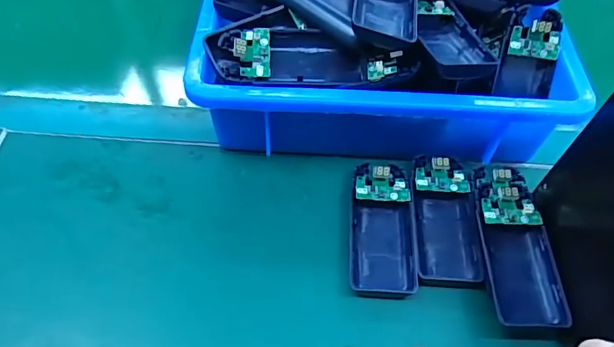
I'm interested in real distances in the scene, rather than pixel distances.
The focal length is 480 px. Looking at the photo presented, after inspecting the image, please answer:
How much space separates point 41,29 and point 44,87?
0.482ft

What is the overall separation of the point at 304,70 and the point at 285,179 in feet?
0.29

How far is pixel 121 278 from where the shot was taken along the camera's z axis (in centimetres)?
33.2

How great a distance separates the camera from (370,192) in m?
0.36

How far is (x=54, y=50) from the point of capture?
1164mm

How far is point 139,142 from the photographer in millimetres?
392

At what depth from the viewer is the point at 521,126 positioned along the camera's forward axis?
0.34 meters

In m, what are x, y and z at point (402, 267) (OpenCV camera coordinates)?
(0.066, 0.065, 0.333)

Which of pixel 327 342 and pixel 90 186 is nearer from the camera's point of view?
pixel 327 342

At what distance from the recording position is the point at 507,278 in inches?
12.96

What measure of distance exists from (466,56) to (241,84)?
15.9 centimetres

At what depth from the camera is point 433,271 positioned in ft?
1.09

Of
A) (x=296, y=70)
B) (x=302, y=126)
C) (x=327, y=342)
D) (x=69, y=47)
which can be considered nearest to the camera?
(x=327, y=342)

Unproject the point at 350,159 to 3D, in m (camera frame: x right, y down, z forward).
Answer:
(0.035, -0.011, 0.390)

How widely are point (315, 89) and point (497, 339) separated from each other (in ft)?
0.68

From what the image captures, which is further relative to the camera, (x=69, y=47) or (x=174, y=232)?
(x=69, y=47)

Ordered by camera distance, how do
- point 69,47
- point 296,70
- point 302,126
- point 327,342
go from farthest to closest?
1. point 69,47
2. point 302,126
3. point 296,70
4. point 327,342

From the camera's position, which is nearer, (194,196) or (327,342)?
(327,342)

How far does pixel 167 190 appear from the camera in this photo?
373mm

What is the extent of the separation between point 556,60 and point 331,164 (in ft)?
0.62

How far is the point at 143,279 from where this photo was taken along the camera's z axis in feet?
1.09

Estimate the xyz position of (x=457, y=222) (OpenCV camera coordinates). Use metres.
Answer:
(0.112, 0.037, 0.358)

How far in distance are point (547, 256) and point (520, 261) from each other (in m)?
0.02
